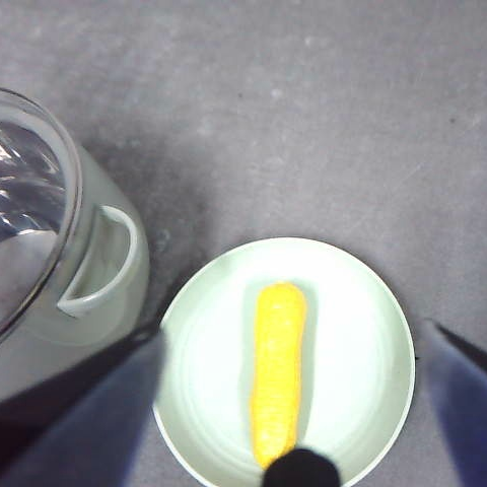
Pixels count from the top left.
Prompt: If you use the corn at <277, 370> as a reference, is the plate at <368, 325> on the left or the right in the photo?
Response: right

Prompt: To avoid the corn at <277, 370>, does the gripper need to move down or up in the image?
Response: up

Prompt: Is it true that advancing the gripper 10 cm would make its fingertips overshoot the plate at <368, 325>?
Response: no

